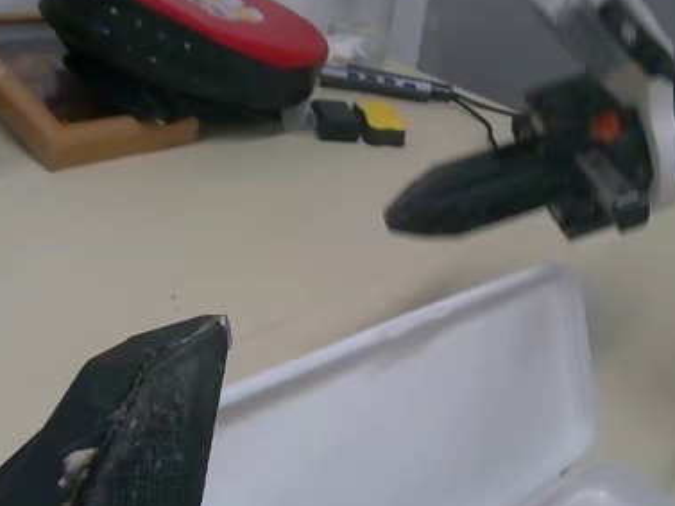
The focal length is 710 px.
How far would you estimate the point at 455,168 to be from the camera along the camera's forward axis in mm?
291

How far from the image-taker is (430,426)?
0.803 feet

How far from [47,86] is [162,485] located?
1.763 feet

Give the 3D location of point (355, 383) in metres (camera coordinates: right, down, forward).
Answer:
(0.006, 0.041, 0.222)

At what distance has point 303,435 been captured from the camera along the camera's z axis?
211 millimetres

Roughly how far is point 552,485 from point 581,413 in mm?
34

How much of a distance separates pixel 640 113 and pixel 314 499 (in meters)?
0.177

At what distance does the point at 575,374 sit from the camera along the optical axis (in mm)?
297

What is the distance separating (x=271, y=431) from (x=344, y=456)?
30mm

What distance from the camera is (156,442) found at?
76 millimetres

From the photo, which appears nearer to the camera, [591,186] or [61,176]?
[591,186]

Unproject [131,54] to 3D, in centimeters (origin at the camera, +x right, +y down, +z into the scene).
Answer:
(-14.2, -13.8, 51.1)

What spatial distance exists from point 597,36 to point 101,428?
0.219m

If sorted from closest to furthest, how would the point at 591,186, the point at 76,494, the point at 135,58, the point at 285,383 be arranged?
the point at 76,494 → the point at 285,383 → the point at 591,186 → the point at 135,58

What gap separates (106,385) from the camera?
0.251 ft

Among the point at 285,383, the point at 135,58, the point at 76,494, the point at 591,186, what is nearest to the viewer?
the point at 76,494

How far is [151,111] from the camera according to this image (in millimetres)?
549

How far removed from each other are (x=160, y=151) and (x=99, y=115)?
0.163 feet

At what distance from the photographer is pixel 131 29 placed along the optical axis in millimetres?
503

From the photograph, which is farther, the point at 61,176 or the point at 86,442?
the point at 61,176

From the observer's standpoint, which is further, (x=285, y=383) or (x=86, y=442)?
(x=285, y=383)

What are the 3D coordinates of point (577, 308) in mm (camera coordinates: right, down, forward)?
(102, 24, 291)

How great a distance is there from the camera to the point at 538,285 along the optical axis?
0.890ft
